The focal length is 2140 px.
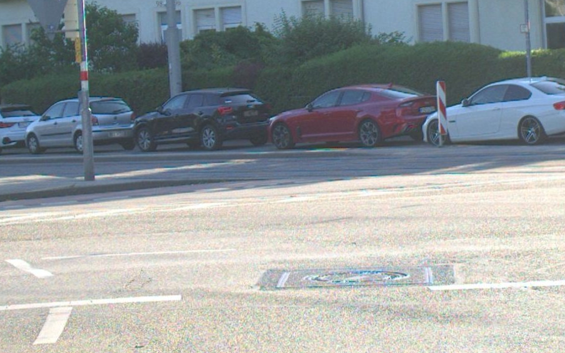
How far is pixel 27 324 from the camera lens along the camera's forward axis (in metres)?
12.4

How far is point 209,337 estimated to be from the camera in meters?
11.5

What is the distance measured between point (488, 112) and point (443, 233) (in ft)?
94.4

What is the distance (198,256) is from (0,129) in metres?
45.3

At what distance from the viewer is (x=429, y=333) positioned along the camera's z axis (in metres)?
11.6

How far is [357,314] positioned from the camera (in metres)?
12.4

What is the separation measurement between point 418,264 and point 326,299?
7.00 feet

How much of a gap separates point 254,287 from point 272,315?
1461 mm

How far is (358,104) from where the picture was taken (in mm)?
49650

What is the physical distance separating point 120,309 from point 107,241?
509cm

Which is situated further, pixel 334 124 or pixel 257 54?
pixel 257 54

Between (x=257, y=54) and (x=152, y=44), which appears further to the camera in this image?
(x=152, y=44)

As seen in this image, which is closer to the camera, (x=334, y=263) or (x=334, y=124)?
(x=334, y=263)

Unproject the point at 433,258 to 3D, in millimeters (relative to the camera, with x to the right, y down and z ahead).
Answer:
(1077, 580, 15301)

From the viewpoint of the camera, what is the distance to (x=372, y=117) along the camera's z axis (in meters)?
49.1

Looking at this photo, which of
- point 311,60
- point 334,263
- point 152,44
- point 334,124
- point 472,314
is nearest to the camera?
point 472,314

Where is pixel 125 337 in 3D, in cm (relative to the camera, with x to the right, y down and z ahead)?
(-85, 87, 1174)

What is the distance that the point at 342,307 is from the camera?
12.7 m

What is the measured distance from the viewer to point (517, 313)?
12.2 m

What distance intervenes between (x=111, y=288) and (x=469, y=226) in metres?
4.63

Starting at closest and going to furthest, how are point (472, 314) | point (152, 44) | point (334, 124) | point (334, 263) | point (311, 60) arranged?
point (472, 314), point (334, 263), point (334, 124), point (311, 60), point (152, 44)

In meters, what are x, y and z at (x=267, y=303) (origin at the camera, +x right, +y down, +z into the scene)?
(-0.09, 0.77, 13.01)

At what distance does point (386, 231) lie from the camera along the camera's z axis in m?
17.9
